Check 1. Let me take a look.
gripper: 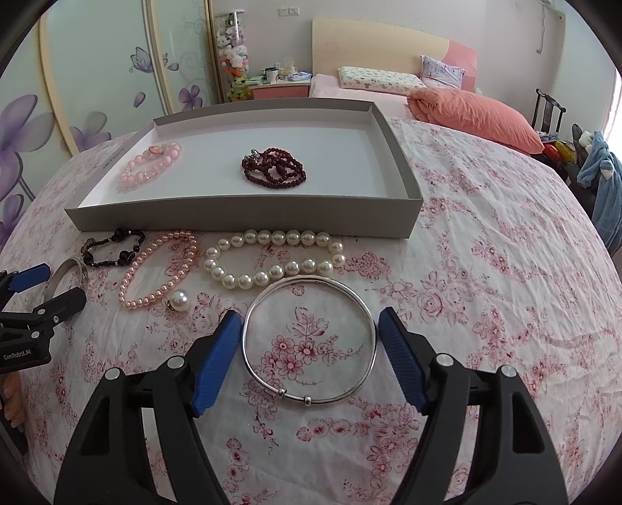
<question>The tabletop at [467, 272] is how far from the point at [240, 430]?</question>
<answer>about 0.163 m</answer>
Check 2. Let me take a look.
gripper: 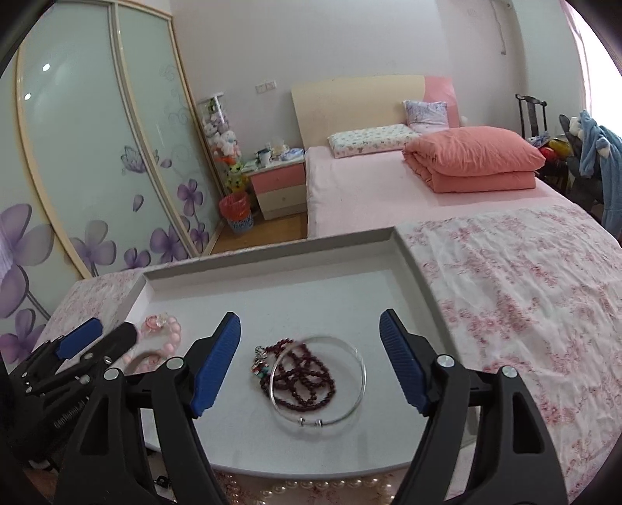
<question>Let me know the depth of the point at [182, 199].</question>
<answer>about 1.518 m</answer>
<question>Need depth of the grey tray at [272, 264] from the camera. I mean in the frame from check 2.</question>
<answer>about 0.256 m</answer>
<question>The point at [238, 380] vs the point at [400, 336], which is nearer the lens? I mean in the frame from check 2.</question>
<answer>the point at [400, 336]</answer>
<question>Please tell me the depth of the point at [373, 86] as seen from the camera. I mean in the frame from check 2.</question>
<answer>about 1.597 m</answer>
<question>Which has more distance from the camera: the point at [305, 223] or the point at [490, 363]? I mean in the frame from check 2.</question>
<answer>the point at [305, 223]</answer>
